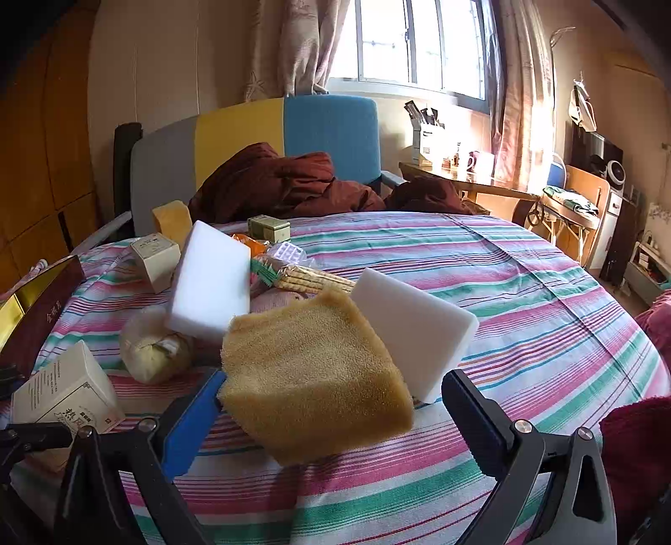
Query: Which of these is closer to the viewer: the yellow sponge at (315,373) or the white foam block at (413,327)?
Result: yellow sponge
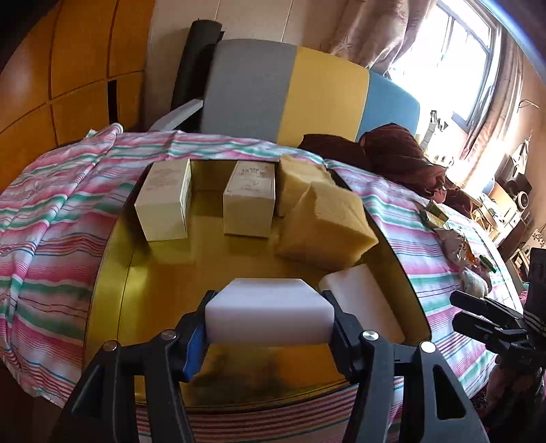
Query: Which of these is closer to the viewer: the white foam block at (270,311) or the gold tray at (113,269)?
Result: white foam block
